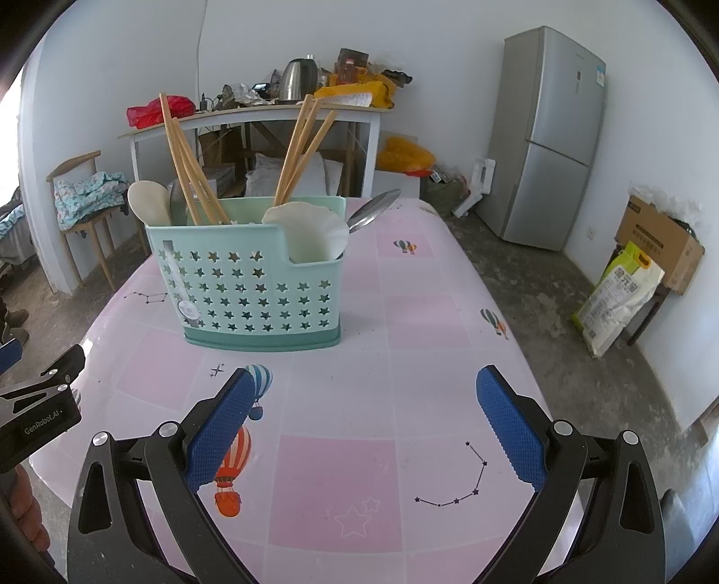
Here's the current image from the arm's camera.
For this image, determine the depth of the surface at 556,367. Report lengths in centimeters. Looks like 89.3 cm.
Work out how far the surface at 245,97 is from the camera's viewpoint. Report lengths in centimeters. The surface at 245,97 sits about 69.5 cm away.
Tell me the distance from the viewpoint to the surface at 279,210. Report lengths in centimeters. Roughly 17.4 cm from the viewpoint.
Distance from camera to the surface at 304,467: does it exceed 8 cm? Yes
